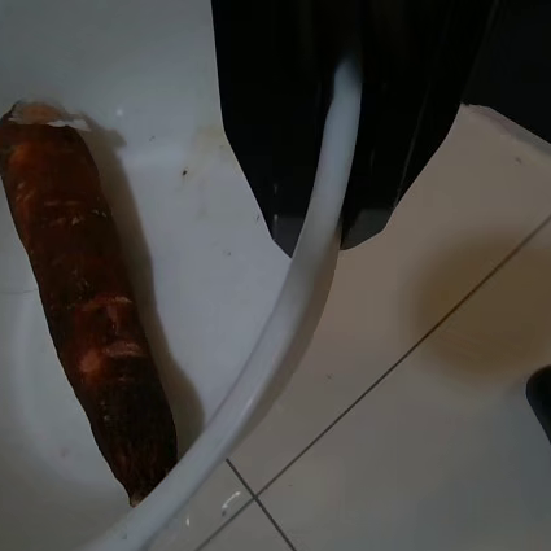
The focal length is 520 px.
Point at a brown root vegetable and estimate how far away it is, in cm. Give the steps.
Pixel: (92, 336)
Edges: (46, 313), (131, 286)
Apparent size = √((131 − 46)² + (313 − 286)²) = 89 px
True size ≈ 2.3 cm
Distance = focal length × true size ÷ apparent size = 520 × 2.3 ÷ 89 = 13.4 cm
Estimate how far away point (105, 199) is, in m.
0.16
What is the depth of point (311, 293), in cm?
7.0
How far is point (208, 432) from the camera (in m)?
0.07
